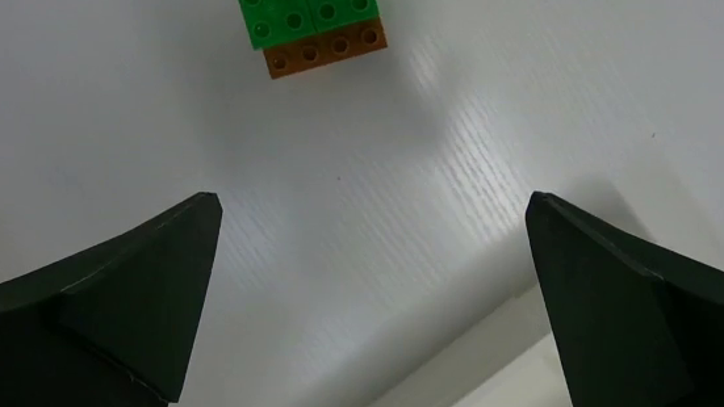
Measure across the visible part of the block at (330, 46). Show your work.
Real size: about 6.2 cm
Edge pixels: (267, 65), (384, 31)
Size in the image = sqrt((384 - 267)^2 + (65 - 31)^2) = 122 px
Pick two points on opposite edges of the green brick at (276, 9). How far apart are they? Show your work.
Real size: about 3.0 cm
Edge pixels: (245, 19), (305, 1)
Size in the image = sqrt((305 - 245)^2 + (19 - 1)^2) = 63 px
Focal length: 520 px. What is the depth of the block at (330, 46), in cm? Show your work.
Depth = focal length * real size / size in the image = 520 * 6.2 / 122 = 26.4 cm
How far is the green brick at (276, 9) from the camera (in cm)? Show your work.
Depth = focal length * real size / size in the image = 520 * 3.0 / 63 = 24.8 cm
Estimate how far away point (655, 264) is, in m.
0.090
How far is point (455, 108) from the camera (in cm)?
29.7
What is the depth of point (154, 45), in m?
0.291
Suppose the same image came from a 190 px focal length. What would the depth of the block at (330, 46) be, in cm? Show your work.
Depth = focal length * real size / size in the image = 190 * 6.2 / 122 = 9.7 cm
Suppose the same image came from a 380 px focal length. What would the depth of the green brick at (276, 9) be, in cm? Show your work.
Depth = focal length * real size / size in the image = 380 * 3.0 / 63 = 18.1 cm
